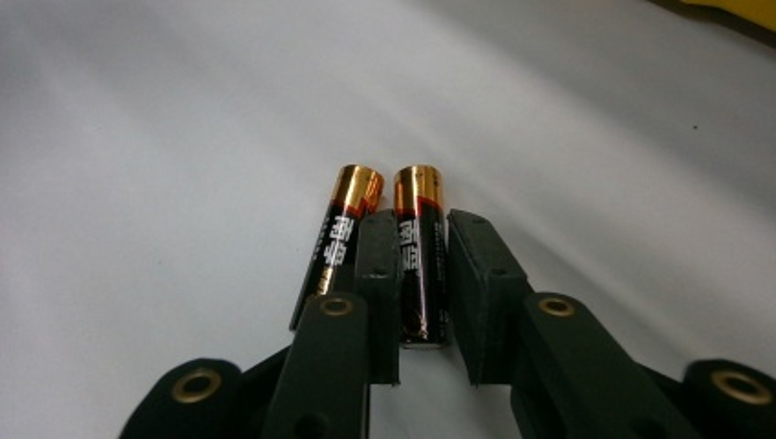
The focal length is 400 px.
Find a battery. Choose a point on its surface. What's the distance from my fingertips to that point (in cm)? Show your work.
Where the fingertips would meet: pixel (418, 242), depth: about 11.2 cm
Battery: pixel (418, 178), depth: about 9.8 cm
Forward = object depth - fingertip depth = 9.8 - 11.2 = -1.4 cm
Right of the fingertips: about -0.1 cm
Down from the fingertips: about -1.7 cm
Straight-line distance = sqrt(forward^2 + right^2 + down^2) = sqrt((-1.4)^2 + (-0.1)^2 + (-1.7)^2) = 2.2 cm
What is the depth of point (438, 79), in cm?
14.3
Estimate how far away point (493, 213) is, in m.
0.118
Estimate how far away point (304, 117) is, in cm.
14.2
